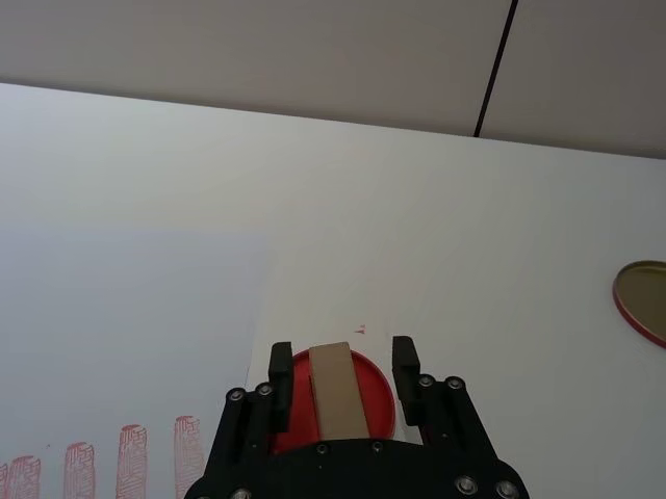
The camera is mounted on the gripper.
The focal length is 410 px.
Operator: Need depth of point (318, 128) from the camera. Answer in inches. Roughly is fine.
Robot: 16 inches
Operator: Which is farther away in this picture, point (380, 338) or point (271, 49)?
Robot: Point (271, 49)
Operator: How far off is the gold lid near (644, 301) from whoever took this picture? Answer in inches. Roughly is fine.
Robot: 11 inches
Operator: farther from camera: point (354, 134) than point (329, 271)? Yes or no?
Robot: Yes
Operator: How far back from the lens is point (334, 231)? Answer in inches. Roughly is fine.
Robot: 12 inches
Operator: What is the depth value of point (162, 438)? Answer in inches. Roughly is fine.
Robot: 9 inches
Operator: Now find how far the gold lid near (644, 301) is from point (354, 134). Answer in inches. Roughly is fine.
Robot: 10 inches
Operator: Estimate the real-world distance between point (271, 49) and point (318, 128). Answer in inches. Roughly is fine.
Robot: 3 inches
